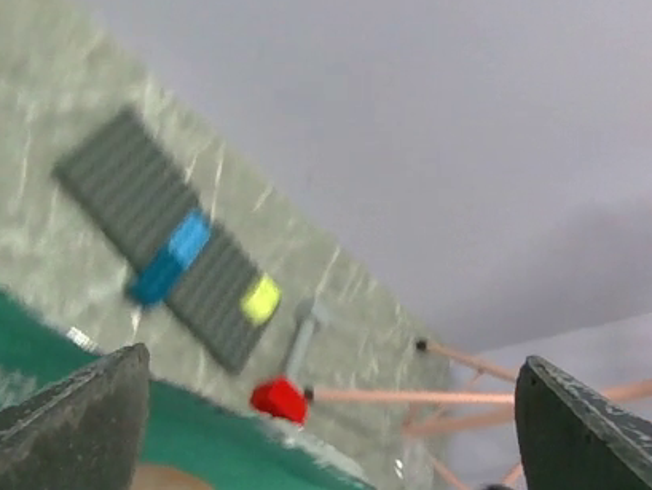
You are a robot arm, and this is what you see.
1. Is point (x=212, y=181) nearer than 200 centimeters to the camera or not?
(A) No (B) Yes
B
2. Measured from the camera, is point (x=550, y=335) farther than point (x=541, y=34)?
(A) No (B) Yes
B
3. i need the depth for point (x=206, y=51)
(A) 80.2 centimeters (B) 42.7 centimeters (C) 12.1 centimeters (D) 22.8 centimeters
A
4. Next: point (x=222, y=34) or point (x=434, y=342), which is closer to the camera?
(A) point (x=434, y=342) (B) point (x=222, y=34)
B
